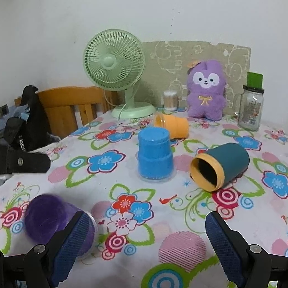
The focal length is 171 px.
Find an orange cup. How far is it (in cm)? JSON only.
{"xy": [173, 126], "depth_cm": 38.9}
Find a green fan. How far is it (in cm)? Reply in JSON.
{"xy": [118, 69], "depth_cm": 46.4}
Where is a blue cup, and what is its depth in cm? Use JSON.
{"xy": [154, 155], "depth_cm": 27.5}
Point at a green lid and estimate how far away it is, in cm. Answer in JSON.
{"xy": [255, 79], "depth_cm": 38.0}
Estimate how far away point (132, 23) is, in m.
0.52
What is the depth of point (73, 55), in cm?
68.5
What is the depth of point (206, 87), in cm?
49.6
